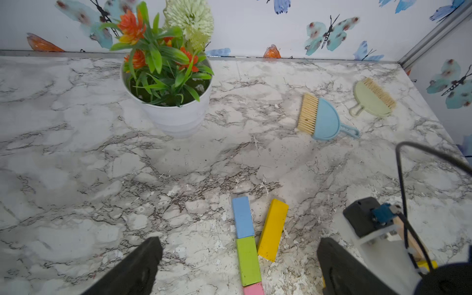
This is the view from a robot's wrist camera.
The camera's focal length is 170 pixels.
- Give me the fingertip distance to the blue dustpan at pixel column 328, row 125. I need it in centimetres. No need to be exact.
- approximately 39 cm
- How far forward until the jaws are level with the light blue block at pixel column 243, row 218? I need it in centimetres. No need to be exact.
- approximately 14 cm
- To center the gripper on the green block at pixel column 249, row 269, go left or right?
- right
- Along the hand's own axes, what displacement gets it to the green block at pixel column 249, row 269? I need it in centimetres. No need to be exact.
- 2 cm to the right, then 18 cm down, then 9 cm forward
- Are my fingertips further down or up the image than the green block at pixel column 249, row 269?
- up
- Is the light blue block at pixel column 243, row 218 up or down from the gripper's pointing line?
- down
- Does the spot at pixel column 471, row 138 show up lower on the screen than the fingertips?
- no
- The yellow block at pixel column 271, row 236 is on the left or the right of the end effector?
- right
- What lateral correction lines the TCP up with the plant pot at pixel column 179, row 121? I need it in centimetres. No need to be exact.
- 9 cm to the left
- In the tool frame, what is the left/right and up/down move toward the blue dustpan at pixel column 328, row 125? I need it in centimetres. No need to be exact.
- 22 cm to the right, then 4 cm down
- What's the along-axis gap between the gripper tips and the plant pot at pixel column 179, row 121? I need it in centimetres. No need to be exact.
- approximately 18 cm
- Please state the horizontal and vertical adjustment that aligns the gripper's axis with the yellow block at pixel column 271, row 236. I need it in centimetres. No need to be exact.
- 5 cm to the right, then 16 cm down
